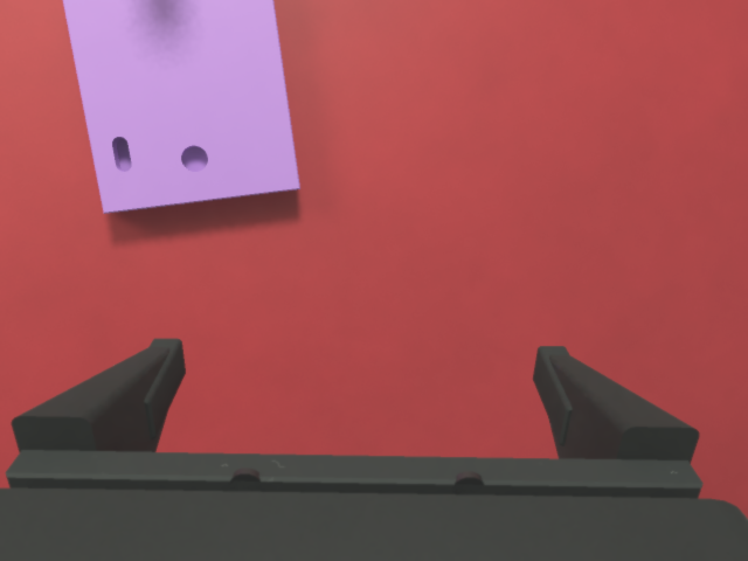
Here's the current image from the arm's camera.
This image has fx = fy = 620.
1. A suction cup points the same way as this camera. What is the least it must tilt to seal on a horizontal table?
14°
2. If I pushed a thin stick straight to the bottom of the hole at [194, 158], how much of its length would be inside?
0.006 m
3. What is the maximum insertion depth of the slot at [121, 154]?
0.009 m
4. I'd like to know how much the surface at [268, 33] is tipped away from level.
0°
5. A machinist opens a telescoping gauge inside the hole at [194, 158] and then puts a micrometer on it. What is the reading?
0.010 m
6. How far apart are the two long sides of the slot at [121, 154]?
0.006 m
